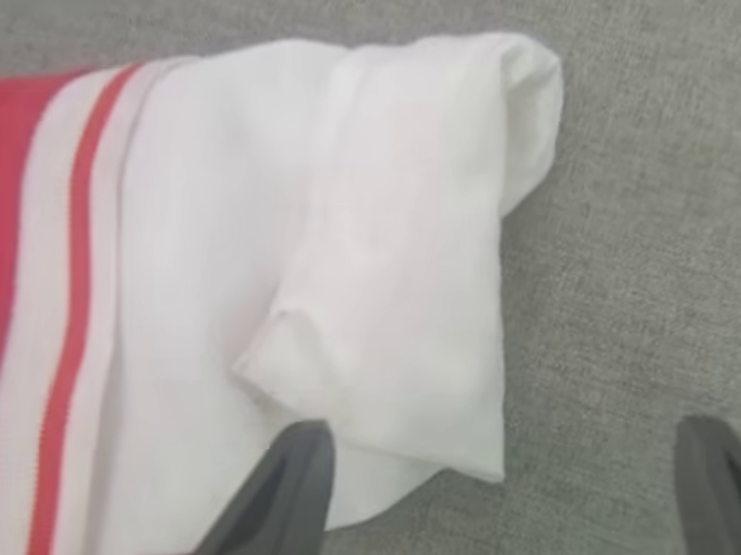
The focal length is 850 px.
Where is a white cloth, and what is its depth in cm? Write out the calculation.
Pixel: (332, 164)
Edge pixels: (122, 284), (500, 323)
Size in pixels = √((500 - 122)² + (323 - 284)²) = 380 px
Actual size ≈ 6.4 cm
Depth = focal length × actual size / size in pixels = 850 × 6.4 / 380 = 14.3 cm
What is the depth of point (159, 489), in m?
0.14
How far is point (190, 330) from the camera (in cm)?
14.0
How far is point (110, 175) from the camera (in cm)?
14.5
